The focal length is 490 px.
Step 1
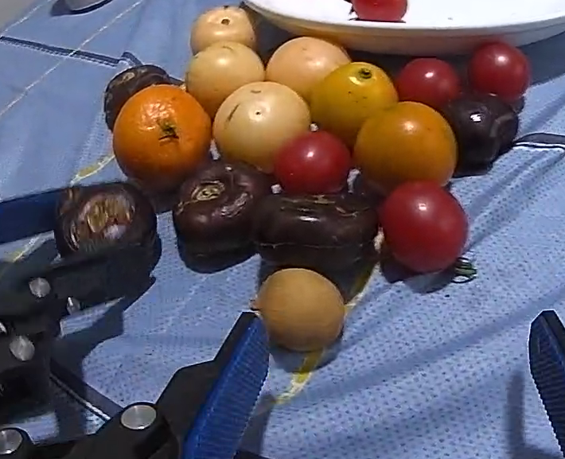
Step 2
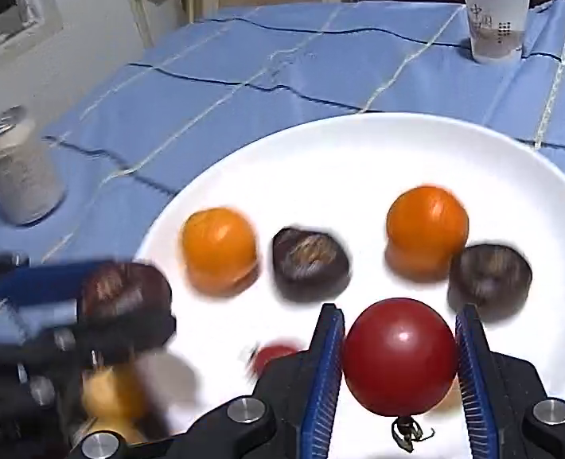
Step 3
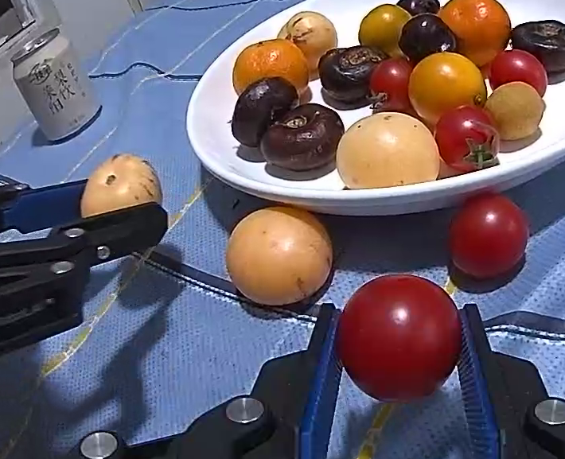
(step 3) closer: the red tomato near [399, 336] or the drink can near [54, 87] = the red tomato
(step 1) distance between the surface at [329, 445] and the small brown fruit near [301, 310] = 4.0cm
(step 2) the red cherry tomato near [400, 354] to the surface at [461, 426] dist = 10.4cm
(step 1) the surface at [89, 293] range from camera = 16.6cm
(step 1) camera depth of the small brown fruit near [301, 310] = 14.4cm
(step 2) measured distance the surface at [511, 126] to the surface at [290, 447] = 35.8cm
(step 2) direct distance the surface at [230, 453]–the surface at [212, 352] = 18.7cm
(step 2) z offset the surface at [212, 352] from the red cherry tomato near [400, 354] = 14.3cm
